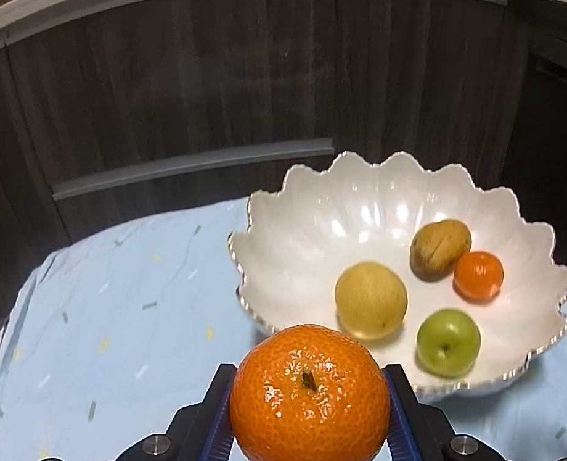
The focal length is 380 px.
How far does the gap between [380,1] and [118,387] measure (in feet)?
2.240

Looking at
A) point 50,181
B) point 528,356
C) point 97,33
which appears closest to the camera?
point 528,356

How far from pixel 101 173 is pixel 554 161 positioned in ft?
2.910

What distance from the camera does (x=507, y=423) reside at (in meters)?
0.215

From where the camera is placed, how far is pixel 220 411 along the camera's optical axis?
0.281ft

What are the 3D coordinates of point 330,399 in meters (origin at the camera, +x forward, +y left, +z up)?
(0.084, -0.011, -0.040)

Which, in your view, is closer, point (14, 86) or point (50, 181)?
point (14, 86)

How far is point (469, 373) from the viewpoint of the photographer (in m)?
0.239

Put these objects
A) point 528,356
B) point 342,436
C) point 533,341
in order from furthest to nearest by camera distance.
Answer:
point 533,341 → point 528,356 → point 342,436

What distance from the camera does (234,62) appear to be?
0.613 metres

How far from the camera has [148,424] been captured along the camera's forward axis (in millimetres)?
238

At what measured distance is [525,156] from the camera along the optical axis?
68.4 centimetres

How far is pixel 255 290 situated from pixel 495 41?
723 millimetres

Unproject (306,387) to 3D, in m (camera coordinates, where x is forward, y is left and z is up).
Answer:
(0.086, -0.005, -0.038)

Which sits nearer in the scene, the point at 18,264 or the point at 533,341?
the point at 533,341

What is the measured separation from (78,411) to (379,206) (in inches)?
13.76

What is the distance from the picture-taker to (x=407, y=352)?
27.1cm

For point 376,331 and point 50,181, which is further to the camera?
point 50,181

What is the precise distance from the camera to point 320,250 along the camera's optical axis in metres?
0.372

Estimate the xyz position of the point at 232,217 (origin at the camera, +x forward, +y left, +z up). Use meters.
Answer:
(0.436, 0.059, 0.015)

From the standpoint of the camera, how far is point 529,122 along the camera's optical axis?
0.650 meters

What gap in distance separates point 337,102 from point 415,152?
21.2 cm

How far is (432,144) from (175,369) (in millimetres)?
700
